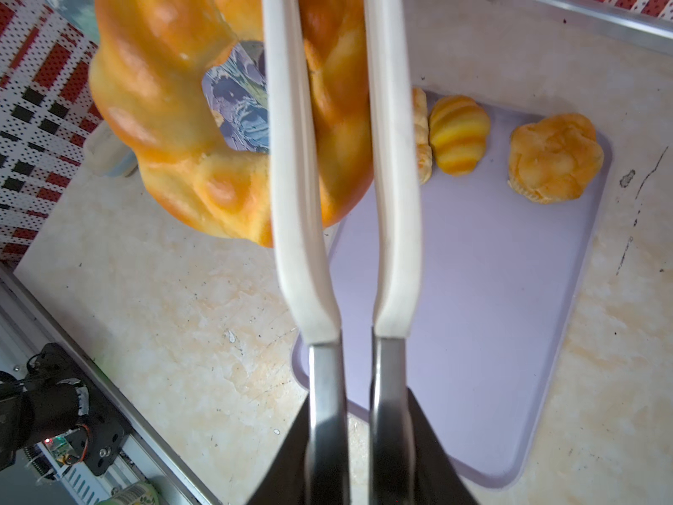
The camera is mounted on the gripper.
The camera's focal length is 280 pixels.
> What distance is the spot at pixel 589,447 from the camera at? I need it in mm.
265 mm
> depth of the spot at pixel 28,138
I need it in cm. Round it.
51 cm
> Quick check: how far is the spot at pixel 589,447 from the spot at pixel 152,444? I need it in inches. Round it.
20 in
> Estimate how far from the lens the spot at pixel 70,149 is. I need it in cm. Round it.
56 cm
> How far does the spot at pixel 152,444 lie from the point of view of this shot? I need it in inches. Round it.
16 in
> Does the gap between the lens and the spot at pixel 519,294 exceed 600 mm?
No
